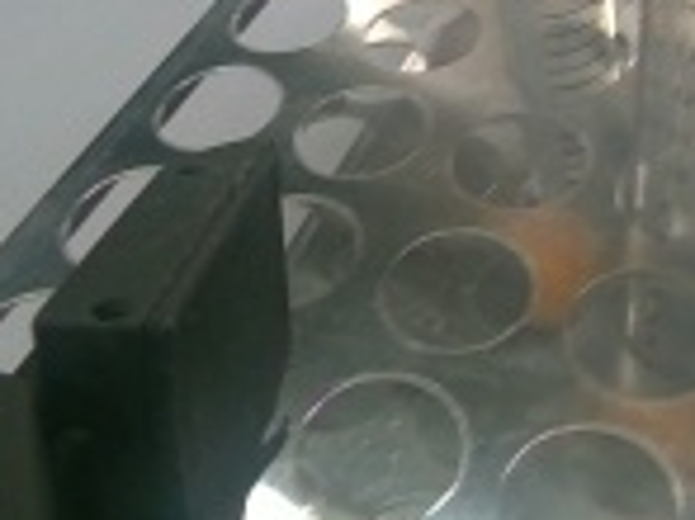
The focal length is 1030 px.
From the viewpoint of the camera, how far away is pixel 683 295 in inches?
4.71

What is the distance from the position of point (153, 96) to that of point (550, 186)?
2.54 inches

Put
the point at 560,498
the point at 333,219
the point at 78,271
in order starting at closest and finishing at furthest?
the point at 78,271 < the point at 560,498 < the point at 333,219

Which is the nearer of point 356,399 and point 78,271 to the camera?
point 78,271

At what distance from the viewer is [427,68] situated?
0.156 m

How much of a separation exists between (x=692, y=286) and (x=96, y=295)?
73mm

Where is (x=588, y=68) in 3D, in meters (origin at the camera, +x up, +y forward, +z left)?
(0.028, 0.144, -0.035)

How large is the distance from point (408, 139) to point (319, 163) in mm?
13

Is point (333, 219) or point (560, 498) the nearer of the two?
point (560, 498)

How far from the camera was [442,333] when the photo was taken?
123 millimetres

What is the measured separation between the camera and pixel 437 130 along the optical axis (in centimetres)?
14.6

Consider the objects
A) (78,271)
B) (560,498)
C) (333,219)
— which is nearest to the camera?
(78,271)

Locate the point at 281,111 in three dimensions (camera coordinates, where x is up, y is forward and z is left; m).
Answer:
(0.022, 0.155, 0.009)

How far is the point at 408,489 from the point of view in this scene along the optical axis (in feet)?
0.363

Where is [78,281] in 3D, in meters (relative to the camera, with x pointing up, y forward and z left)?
(-0.002, 0.081, 0.020)

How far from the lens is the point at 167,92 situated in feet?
0.533

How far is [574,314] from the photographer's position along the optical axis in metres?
0.121

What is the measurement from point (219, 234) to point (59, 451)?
21mm

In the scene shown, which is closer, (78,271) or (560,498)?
(78,271)

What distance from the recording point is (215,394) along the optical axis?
84mm

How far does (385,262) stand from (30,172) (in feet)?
0.545

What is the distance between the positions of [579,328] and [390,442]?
0.085 ft

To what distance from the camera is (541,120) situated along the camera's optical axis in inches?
5.65
